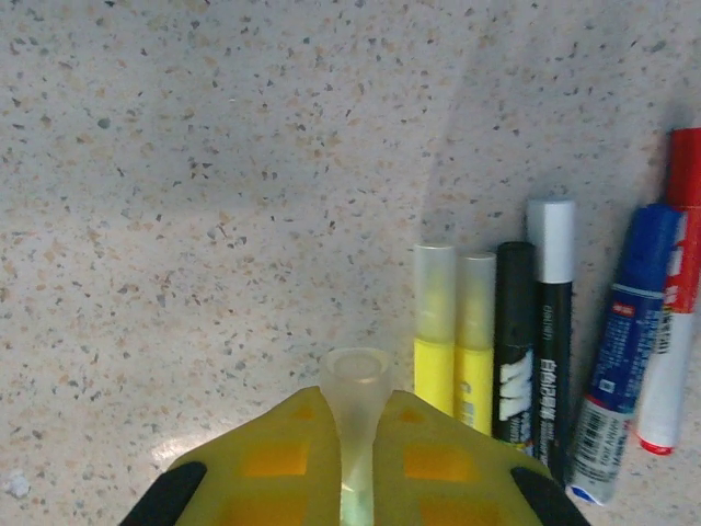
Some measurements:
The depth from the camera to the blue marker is 16.9 cm.
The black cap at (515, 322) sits 16.0 cm from the camera.
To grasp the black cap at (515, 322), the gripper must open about 1.4 cm.
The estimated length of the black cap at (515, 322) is 3.9 cm.
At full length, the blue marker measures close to 12.7 cm.
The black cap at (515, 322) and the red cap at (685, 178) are 9.3 cm apart.
